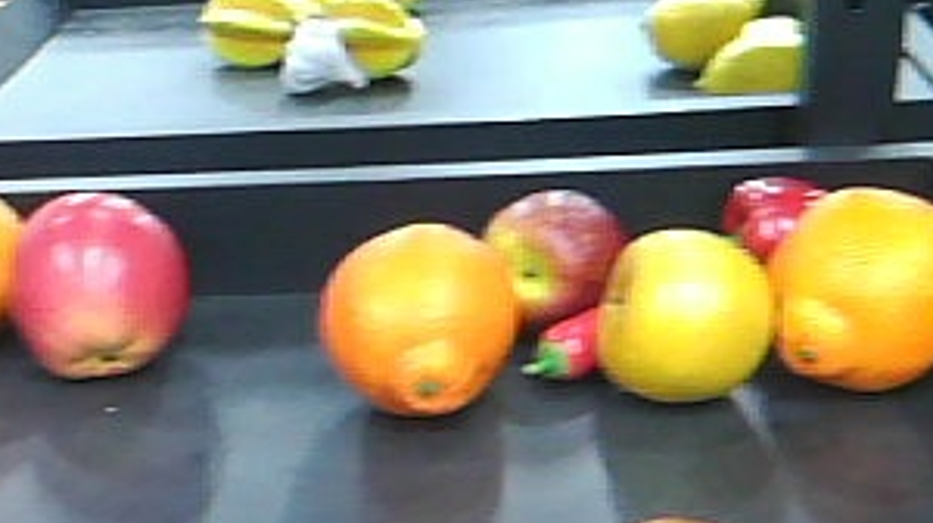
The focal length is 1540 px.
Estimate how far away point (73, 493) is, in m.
0.728
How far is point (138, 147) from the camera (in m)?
1.013
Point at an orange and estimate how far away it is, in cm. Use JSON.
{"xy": [875, 275], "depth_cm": 71.1}
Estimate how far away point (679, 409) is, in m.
0.756
